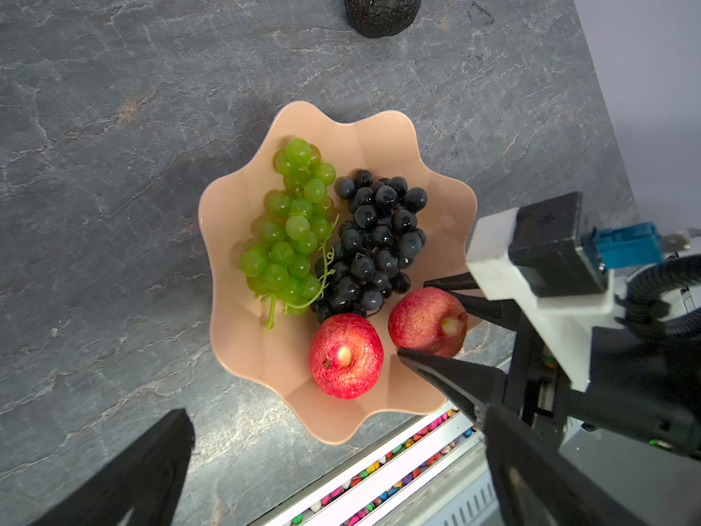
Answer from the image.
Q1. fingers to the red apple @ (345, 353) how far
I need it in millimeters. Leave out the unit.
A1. 120

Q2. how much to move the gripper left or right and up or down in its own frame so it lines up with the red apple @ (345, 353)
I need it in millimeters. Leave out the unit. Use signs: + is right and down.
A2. [13, 65]

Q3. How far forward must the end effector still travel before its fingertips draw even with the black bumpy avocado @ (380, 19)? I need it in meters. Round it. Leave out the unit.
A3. 0.32

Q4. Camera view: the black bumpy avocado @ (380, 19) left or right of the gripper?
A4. right

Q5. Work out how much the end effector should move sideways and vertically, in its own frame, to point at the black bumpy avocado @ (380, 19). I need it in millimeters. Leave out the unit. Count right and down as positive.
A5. [57, -159]

